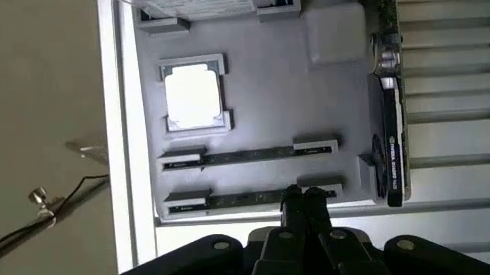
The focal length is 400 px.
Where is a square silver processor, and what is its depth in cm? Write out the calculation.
Position in the image: (196, 112)
Edges: (191, 57), (199, 133)
Span in the image = √((199 − 191)² + (133 − 57)²) = 76 px
True span ≈ 6.2 cm
Distance = focal length × true span / span in the image = 400 × 6.2 / 76 = 32.6 cm
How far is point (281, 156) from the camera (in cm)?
32.3
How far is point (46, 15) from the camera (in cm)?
122.1
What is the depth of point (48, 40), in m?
1.222
